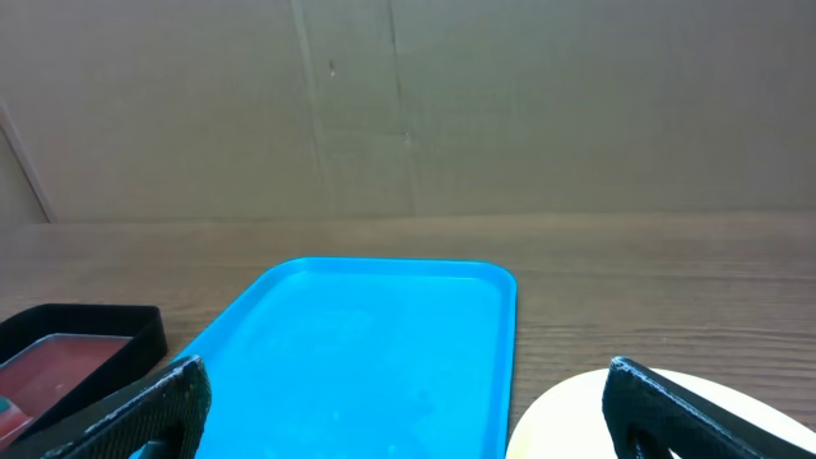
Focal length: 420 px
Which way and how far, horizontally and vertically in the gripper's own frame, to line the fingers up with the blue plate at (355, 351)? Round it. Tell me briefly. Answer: You'd move 5cm to the left and 19cm down.
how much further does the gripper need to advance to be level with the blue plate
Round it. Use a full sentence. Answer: The gripper's remaining advance to be level with the blue plate is 22cm.
